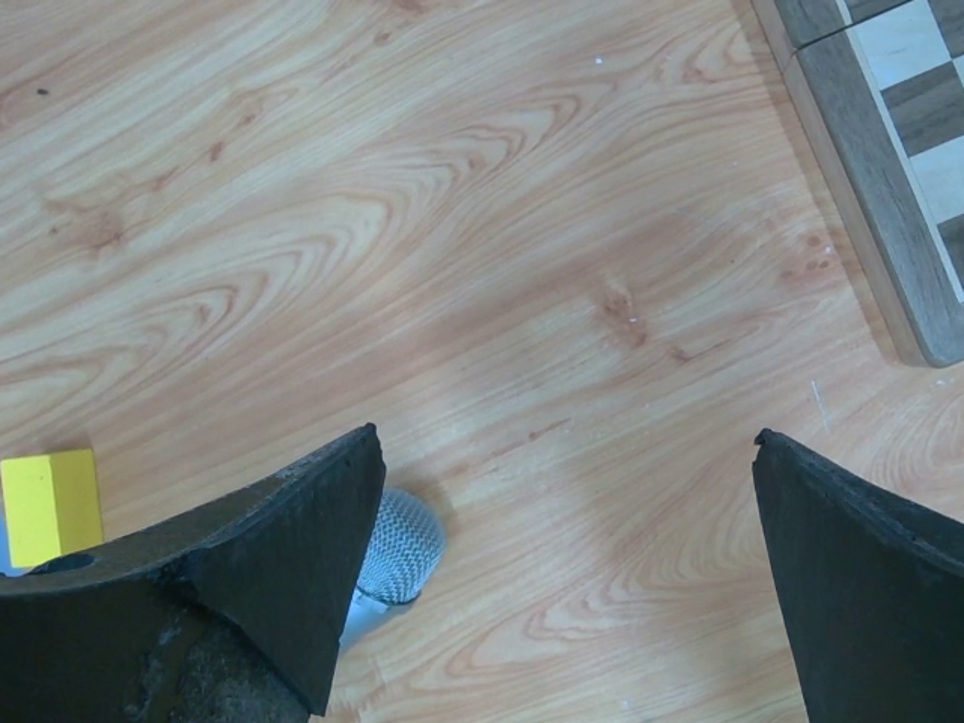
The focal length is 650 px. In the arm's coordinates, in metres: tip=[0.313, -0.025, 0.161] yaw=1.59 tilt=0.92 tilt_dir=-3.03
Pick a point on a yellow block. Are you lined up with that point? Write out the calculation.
Yellow block: pixel (48, 481)
Spot straight below the gripper: (603, 414)
Offset right in the image ≈ -0.252 m
Offset up in the image ≈ -0.035 m
Image right, in the arm's axes = (cos(yaw), sin(yaw)) = (cos(1.59), sin(1.59)) = (-0.019, 1.000)
Image up, in the arm's axes = (-sin(yaw), cos(yaw)) = (-1.000, -0.019)
Move = offset right * image right + offset up * image up = -0.252 * (-0.019, 1.000) + (-0.035) * (-1.000, -0.019) = (0.040, -0.251) m
Target = tip + move = (0.313, -0.025) + (0.040, -0.251) = (0.353, -0.276) m
Length of the move = sqrt(0.040^2 + (-0.251)^2) = 0.254 m
Lined up (within 0.02 m)? 0.254 >= 0.02, so no
